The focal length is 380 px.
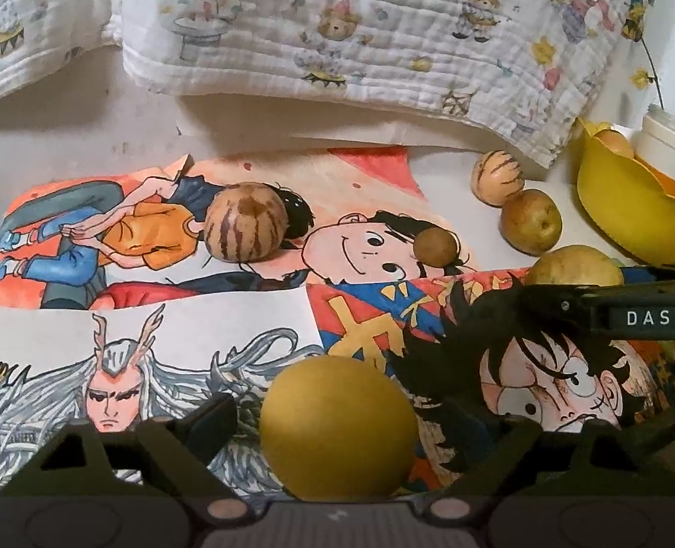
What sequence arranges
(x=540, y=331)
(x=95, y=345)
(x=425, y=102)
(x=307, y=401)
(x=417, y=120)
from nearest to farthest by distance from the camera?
(x=307, y=401) < (x=95, y=345) < (x=540, y=331) < (x=425, y=102) < (x=417, y=120)

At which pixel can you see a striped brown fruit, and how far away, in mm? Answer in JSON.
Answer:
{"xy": [246, 223], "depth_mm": 213}

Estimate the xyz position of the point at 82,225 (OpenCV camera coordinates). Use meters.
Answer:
(-0.187, -0.040, 0.233)

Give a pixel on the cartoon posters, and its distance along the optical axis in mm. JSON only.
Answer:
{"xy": [141, 331], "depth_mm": 183}

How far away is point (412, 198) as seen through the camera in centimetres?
32.9

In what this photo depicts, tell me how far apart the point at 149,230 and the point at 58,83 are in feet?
0.51

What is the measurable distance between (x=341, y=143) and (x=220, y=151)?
0.349 ft

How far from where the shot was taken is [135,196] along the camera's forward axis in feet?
0.89

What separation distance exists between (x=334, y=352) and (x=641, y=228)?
33.5 cm

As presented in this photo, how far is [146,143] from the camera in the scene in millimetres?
277

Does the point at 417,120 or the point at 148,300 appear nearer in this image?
the point at 148,300

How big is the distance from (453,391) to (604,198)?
0.29 meters

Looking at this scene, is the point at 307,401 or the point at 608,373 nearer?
the point at 307,401

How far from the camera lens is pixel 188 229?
0.25 m

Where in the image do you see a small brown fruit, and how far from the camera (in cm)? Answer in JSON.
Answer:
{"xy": [435, 247], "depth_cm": 24.9}

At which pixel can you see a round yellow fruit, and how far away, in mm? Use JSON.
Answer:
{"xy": [338, 430], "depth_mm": 109}

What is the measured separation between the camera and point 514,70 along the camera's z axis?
0.28 metres

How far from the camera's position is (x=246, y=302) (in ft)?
0.68

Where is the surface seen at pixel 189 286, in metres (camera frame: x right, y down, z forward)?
(-0.088, 0.006, 0.213)

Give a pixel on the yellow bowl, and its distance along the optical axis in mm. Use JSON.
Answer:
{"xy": [643, 218], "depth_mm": 281}

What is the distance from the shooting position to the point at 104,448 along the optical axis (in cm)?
7.3

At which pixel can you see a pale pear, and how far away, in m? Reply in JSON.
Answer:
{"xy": [574, 267], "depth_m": 0.216}

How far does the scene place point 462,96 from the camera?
0.30m
